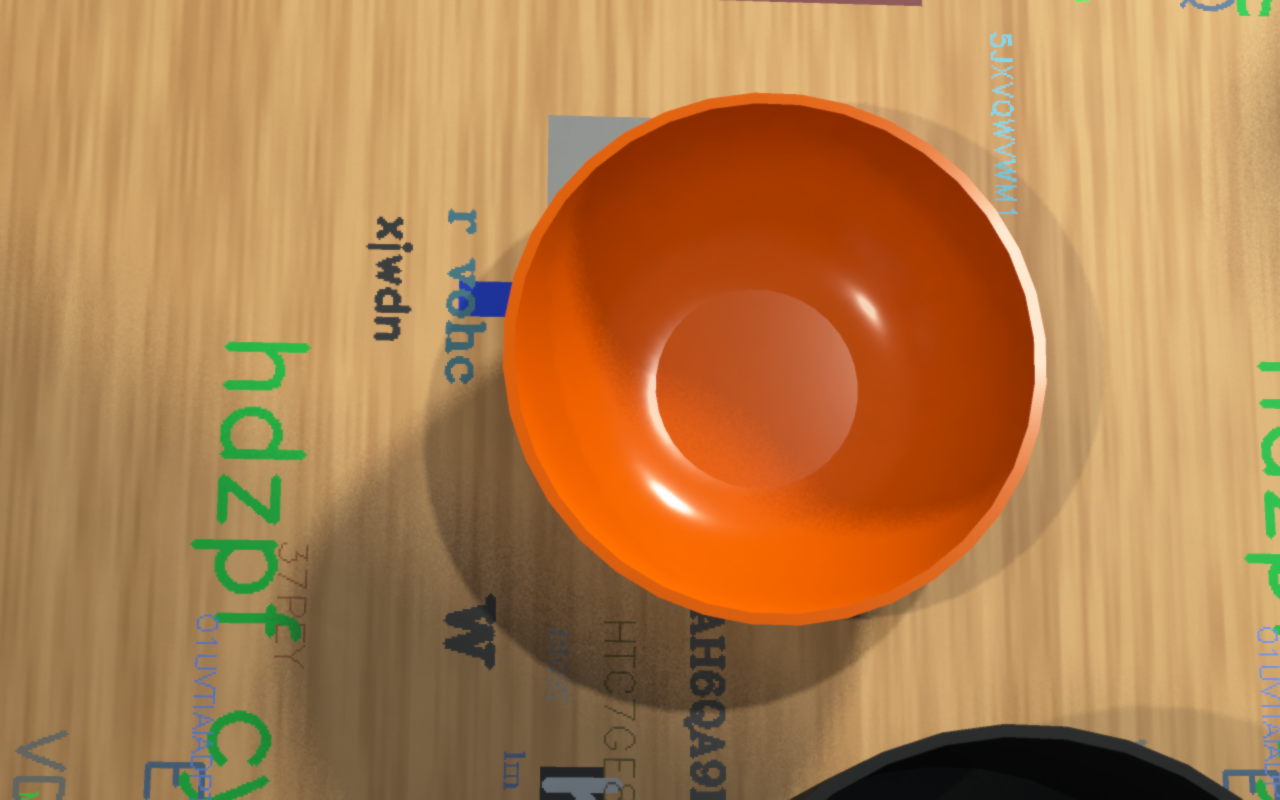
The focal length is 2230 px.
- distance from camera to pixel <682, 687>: 24.0 inches
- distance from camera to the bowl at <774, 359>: 24.7 inches
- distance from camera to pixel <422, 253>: 24.8 inches
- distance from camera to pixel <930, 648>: 24.3 inches
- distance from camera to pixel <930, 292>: 24.4 inches
